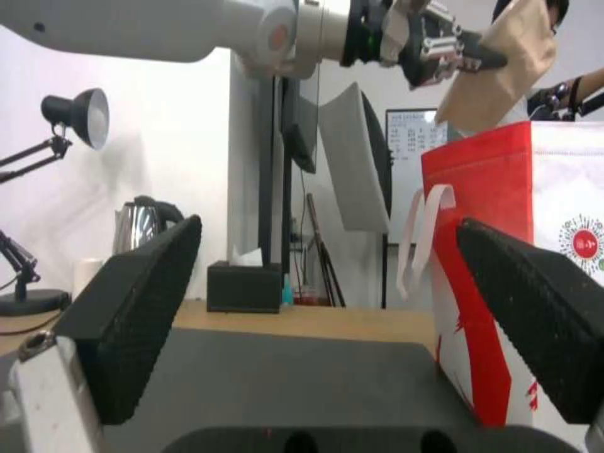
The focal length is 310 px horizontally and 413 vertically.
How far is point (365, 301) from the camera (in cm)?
322.9
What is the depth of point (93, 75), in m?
1.000
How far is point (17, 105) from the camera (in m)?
1.030
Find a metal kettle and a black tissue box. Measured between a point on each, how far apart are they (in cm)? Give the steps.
Metal kettle: pixel (143, 218), depth ≈ 85.6 cm
Black tissue box: pixel (238, 288), depth ≈ 84.7 cm
Difference in the image plane ≈ 30.4 cm
Depth difference = 85.6 - 84.7 = 0.9 cm
Straight-line distance = √(difference in the image plane² + depth difference²) = √(30.4² + 0.9²) = 30.4 cm
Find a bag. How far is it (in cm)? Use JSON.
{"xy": [527, 178], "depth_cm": 31.7}
